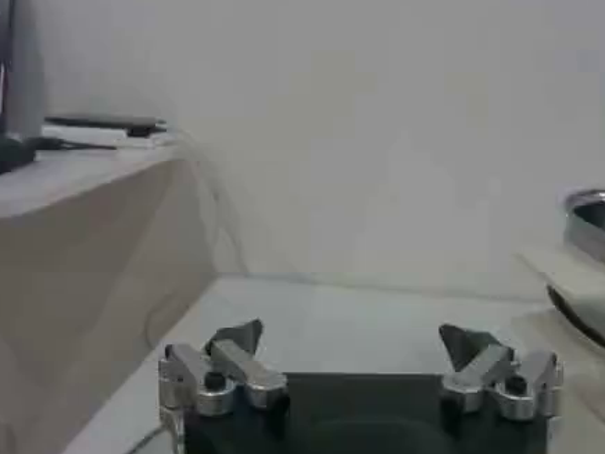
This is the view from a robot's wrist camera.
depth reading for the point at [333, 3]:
616 mm
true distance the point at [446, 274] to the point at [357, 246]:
138 mm
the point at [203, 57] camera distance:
669 mm
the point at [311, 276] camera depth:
709 mm
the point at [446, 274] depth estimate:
667 mm
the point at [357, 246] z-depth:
685 mm
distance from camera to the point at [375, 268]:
686 mm
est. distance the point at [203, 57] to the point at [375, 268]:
398 mm
